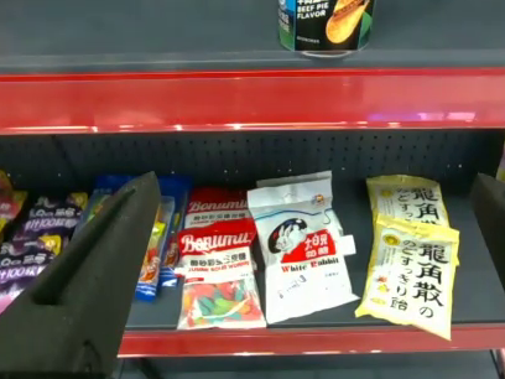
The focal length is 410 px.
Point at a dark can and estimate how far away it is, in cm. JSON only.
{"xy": [326, 4], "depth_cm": 24.7}
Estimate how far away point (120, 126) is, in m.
0.280
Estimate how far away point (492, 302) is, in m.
0.608
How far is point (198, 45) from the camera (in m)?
0.286
